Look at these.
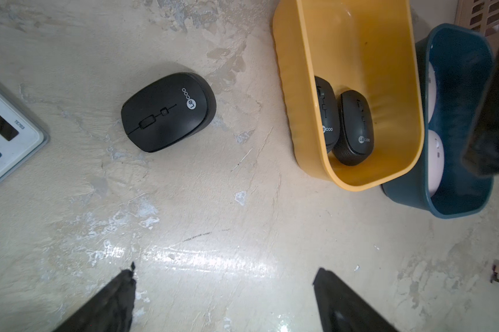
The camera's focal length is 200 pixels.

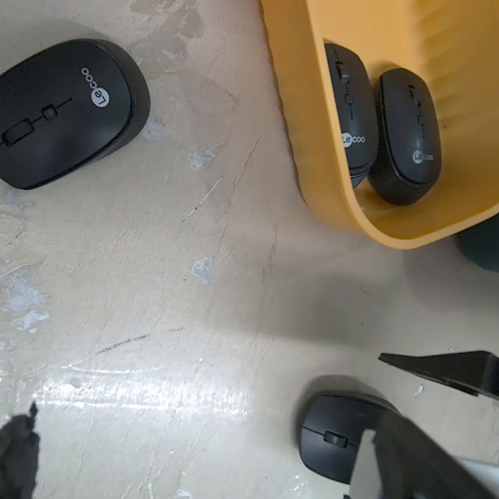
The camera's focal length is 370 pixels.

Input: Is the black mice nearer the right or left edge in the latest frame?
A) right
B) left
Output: B) left
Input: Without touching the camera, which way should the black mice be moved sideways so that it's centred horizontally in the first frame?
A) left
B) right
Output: B) right
